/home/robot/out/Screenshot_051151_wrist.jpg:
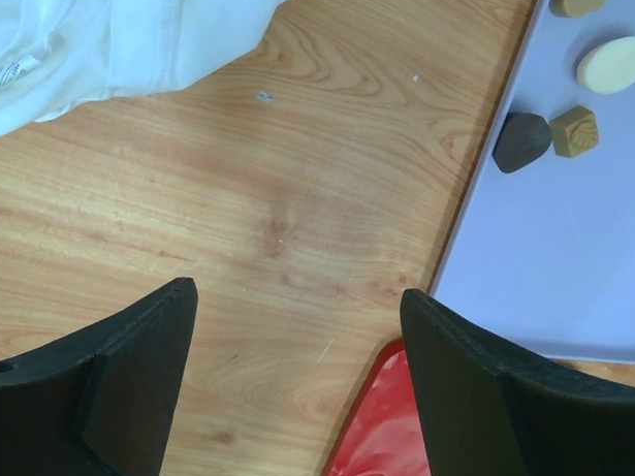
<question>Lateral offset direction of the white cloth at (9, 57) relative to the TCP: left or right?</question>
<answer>left</answer>
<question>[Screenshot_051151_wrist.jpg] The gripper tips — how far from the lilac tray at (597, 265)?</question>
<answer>11 inches</answer>
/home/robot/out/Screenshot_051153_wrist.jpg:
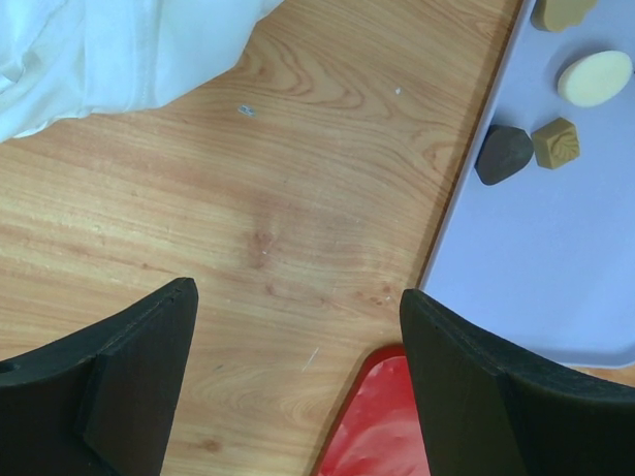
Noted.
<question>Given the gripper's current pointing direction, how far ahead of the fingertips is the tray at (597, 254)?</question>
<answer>5 inches</answer>
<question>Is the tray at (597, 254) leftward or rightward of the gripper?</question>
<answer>right</answer>
